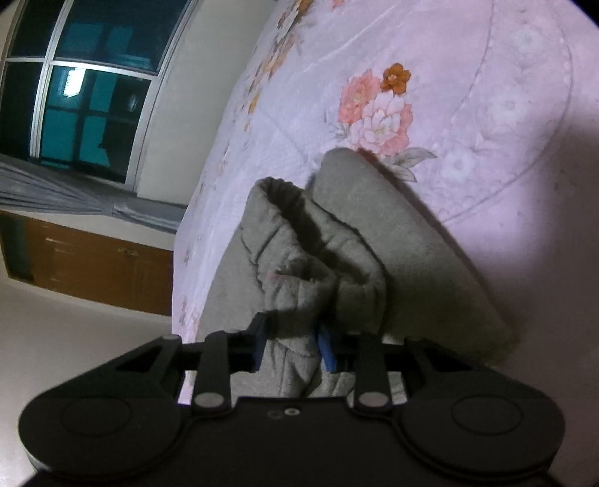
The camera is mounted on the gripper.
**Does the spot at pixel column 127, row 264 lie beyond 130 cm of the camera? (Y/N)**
Y

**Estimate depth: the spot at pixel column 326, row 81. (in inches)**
Roughly 10.8 in from the viewpoint.

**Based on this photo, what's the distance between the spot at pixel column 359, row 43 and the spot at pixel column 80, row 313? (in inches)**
Straight line: 117.8 in.

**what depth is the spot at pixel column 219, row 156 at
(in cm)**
82.5 cm or so.

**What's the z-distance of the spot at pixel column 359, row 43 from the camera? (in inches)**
About 8.9 in.

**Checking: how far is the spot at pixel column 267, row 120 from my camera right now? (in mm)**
Its depth is about 446 mm.

